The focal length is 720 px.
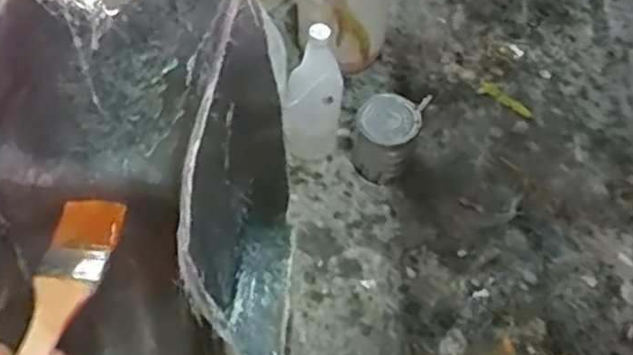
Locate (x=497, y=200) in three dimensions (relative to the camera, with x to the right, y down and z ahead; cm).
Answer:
(28.3, 3.6, 112.3)

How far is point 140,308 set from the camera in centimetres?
52.7

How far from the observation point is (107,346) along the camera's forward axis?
1.800 ft

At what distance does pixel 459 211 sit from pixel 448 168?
0.084 meters

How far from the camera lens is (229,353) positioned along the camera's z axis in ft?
1.607

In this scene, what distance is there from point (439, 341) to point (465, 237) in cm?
17.0

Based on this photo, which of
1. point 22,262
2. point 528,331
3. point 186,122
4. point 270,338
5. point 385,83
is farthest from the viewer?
point 385,83

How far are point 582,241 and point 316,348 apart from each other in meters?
0.427

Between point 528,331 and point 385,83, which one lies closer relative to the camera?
point 528,331

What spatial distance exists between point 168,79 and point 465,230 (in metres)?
0.737

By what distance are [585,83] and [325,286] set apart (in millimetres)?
603

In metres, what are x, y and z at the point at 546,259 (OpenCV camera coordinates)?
(0.339, 0.121, 1.060)

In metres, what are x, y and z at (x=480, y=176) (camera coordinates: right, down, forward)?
(0.263, -0.002, 1.153)

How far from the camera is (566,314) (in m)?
1.016

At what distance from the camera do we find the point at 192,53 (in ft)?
1.481

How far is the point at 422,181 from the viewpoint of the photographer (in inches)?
45.01

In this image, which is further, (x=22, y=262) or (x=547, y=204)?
(x=547, y=204)

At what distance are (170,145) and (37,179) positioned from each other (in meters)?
0.082

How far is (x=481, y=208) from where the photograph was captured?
3.660 feet

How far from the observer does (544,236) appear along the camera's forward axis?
1.077 meters

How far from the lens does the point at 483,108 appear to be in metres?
1.231

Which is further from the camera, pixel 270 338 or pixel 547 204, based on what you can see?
pixel 547 204

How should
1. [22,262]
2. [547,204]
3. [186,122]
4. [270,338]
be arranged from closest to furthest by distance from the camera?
[186,122] → [22,262] → [270,338] → [547,204]
